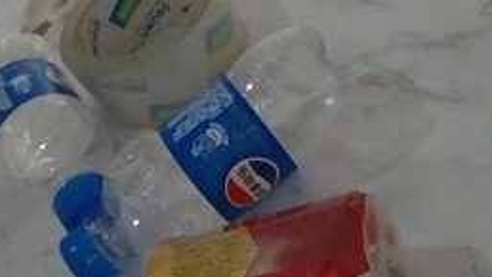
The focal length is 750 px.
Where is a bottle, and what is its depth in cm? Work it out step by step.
Pixel: (288, 113)
Edge pixels: (57, 213), (379, 84)
Size in pixels = sqrt((379 - 57)^2 + (213 - 84)^2) = 347 px
True size ≈ 17.4 cm
Depth = focal length * true size / size in pixels = 750 * 17.4 / 347 = 37.6 cm
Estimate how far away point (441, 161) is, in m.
0.34
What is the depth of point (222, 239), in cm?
28.7
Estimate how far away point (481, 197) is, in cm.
31.9
